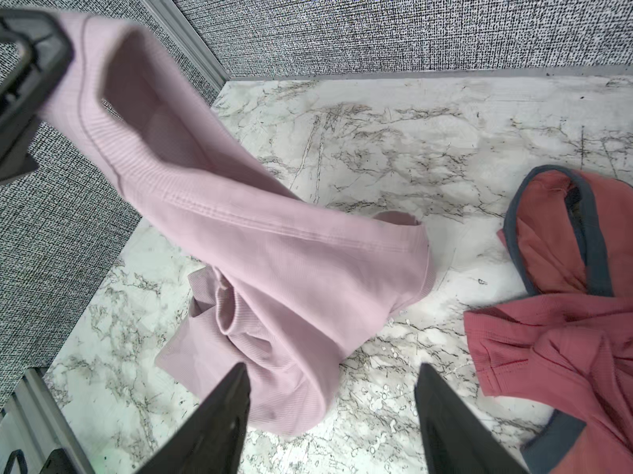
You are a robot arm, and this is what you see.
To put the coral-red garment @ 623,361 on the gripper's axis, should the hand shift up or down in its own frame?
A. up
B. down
B. down
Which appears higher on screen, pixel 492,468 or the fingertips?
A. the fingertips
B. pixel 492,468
A. the fingertips
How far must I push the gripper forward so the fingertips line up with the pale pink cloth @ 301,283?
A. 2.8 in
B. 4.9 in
A. 2.8 in
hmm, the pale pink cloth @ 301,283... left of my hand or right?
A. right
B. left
B. left
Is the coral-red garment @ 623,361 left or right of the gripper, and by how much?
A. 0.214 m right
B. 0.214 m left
A. 0.214 m right
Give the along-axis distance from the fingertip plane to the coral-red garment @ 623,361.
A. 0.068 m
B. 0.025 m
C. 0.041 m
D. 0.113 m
A. 0.068 m
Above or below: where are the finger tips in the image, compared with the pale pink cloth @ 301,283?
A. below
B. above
A. below
